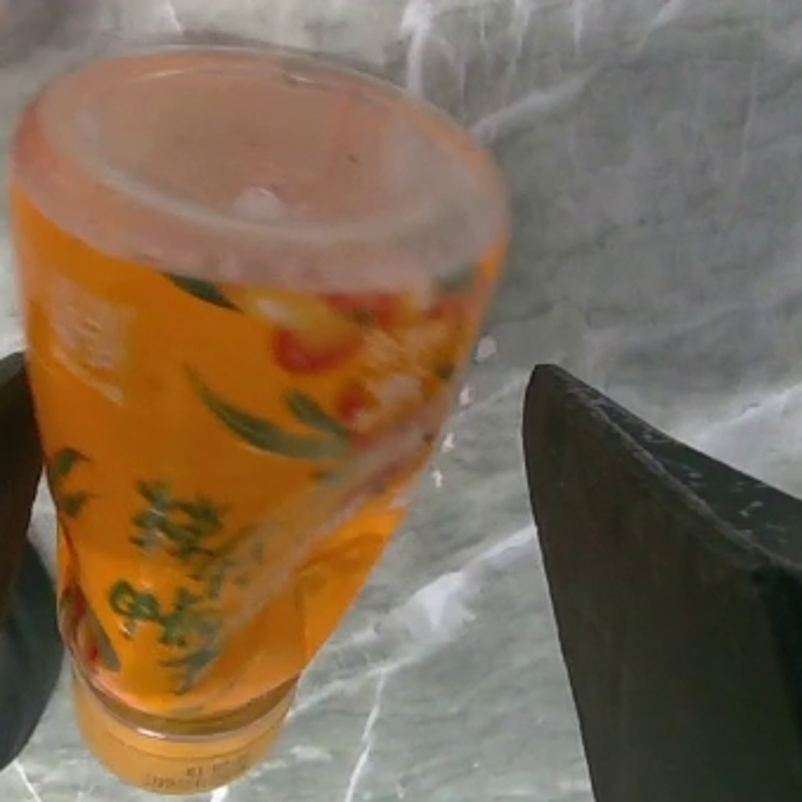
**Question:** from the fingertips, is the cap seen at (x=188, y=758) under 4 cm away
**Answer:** No.

